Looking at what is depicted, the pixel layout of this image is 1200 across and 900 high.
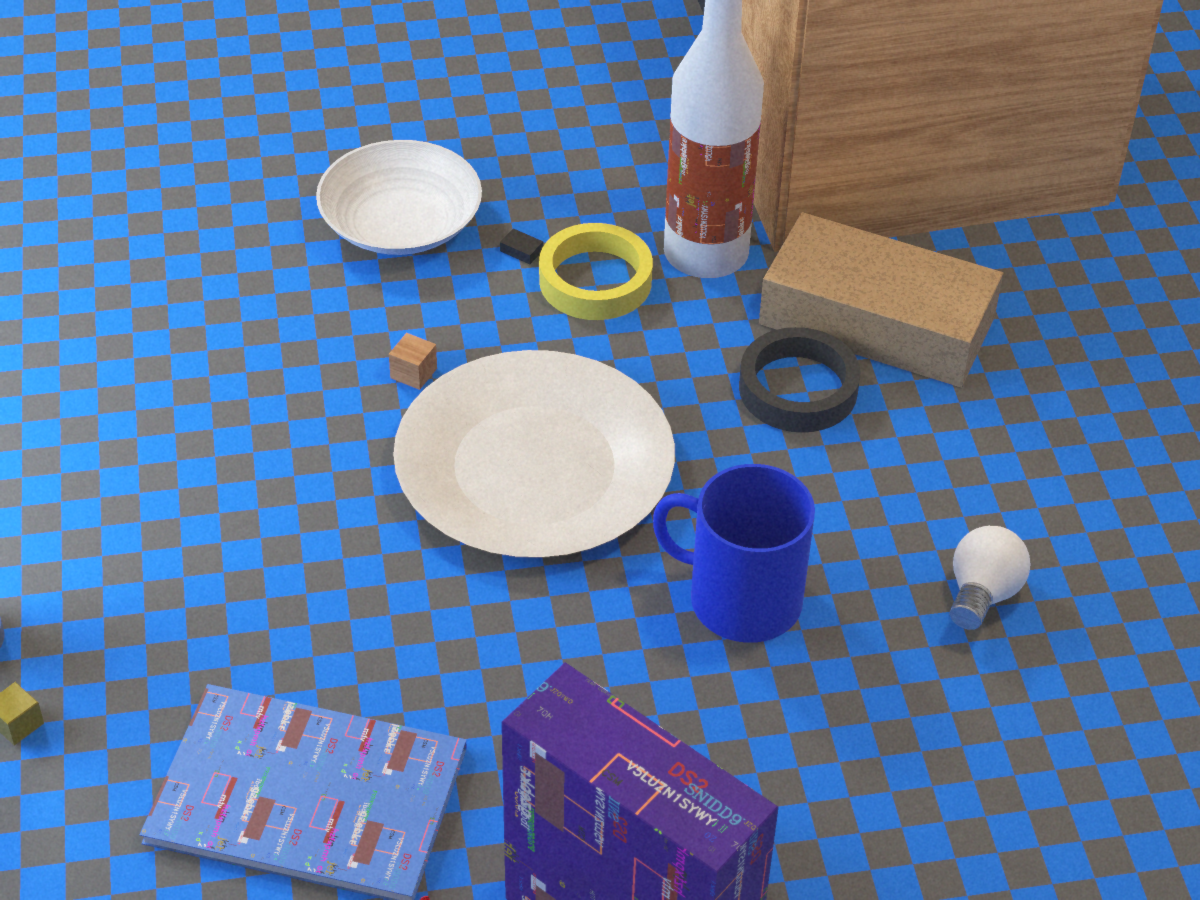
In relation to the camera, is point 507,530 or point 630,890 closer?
point 630,890

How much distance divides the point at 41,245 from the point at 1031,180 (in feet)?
2.888

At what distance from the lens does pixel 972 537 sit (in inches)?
68.64

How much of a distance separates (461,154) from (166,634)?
23.59 inches

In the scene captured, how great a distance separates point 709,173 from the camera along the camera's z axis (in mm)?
1922

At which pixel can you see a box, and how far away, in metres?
(882, 297), 1.918 metres

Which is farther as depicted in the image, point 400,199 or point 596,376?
point 400,199

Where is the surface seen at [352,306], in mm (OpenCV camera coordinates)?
(-214, -124, 1977)

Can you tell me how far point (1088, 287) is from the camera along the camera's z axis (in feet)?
6.596

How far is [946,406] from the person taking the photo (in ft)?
6.263

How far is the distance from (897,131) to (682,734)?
1.935 ft

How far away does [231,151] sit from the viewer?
2114 mm

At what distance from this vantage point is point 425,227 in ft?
6.699

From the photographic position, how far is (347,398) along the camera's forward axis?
6.242 feet

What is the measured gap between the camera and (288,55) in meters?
2.212

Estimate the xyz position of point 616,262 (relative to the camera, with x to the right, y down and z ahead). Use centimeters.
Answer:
(1.5, -16.6, 202.1)

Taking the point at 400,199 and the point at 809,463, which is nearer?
the point at 809,463

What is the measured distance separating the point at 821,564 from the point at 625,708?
394mm
